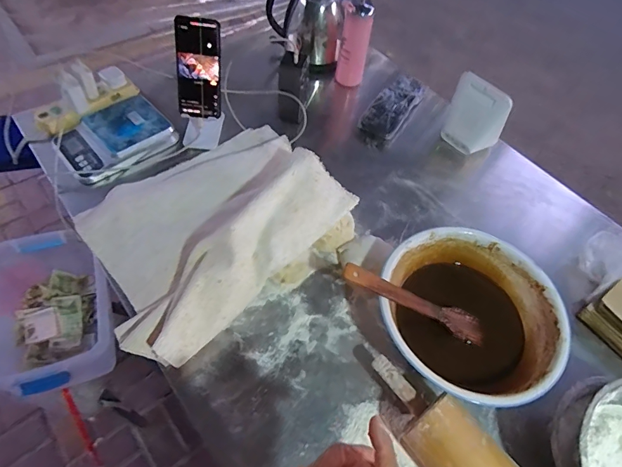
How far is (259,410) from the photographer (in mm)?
522

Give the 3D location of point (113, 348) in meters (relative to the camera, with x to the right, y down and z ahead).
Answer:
(-0.413, 0.241, 0.846)

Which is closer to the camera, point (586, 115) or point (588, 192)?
point (588, 192)

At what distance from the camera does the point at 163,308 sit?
0.536 meters

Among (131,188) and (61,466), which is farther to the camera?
(61,466)

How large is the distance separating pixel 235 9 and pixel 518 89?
1849 millimetres

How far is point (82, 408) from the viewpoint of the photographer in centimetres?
89.1

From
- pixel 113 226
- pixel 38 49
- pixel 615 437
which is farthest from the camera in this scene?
pixel 38 49

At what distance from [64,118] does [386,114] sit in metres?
0.605

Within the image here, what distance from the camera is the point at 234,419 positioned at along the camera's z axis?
51.5cm

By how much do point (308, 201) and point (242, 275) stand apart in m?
0.158

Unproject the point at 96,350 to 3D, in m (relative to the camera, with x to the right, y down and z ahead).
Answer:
(-0.423, 0.231, 0.800)

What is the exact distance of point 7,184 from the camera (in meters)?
1.726

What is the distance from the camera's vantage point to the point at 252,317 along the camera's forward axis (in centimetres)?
59.1

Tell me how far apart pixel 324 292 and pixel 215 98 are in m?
0.404

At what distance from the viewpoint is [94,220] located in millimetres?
634

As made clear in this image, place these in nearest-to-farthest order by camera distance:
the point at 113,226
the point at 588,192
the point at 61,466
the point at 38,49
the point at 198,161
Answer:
the point at 113,226
the point at 198,161
the point at 61,466
the point at 588,192
the point at 38,49

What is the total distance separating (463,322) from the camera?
56.2 cm

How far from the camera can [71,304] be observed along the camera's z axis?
96.1 centimetres

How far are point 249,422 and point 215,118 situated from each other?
0.529m

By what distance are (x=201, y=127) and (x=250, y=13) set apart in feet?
3.171

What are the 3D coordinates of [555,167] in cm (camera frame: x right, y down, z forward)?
(136.6, -36.7, 216.9)
